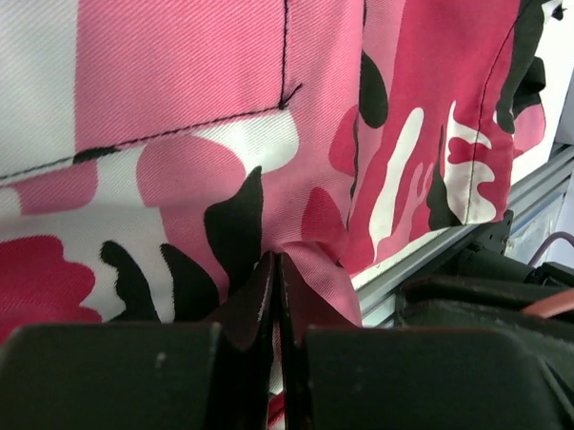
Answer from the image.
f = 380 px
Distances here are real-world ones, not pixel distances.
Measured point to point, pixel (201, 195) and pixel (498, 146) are 22 cm apart.
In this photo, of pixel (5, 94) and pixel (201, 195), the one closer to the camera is pixel (5, 94).
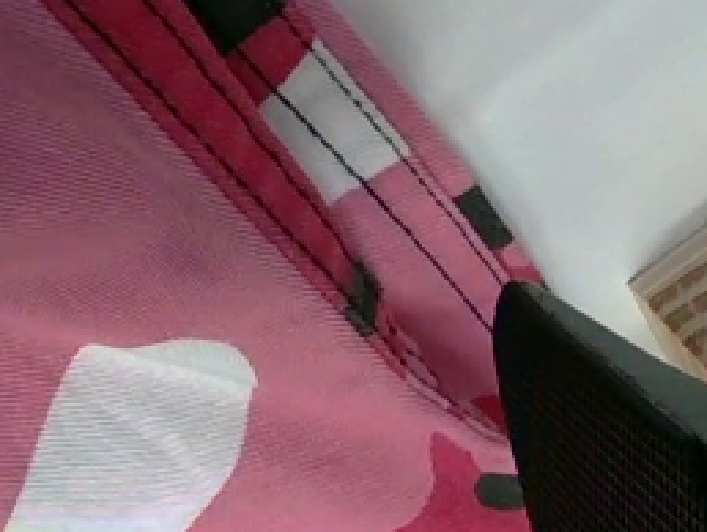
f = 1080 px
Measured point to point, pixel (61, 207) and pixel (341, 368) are 6 cm apart.
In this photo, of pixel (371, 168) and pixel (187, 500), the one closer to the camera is pixel (371, 168).
